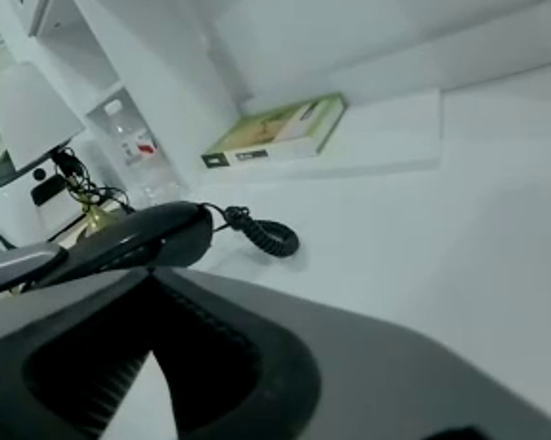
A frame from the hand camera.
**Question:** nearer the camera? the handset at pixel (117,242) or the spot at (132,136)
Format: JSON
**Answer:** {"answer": "handset at pixel (117,242)"}

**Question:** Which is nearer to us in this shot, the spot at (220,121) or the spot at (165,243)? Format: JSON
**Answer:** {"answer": "spot at (165,243)"}

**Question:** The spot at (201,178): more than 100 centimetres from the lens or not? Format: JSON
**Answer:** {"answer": false}

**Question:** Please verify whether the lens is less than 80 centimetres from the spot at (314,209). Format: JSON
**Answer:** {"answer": true}

